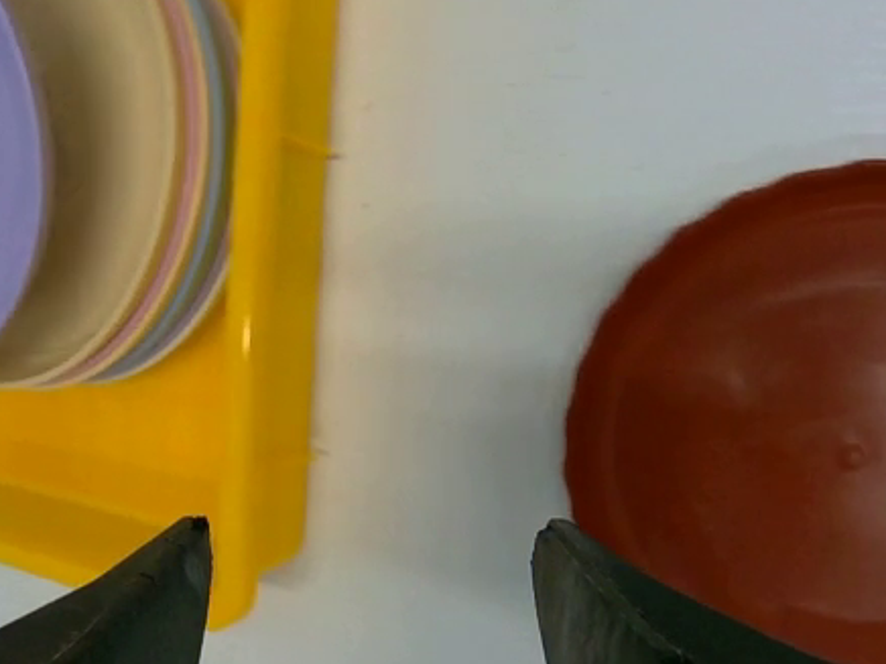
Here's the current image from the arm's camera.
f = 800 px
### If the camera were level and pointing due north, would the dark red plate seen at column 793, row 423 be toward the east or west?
east

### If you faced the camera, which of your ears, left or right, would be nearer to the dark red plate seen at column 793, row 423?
left

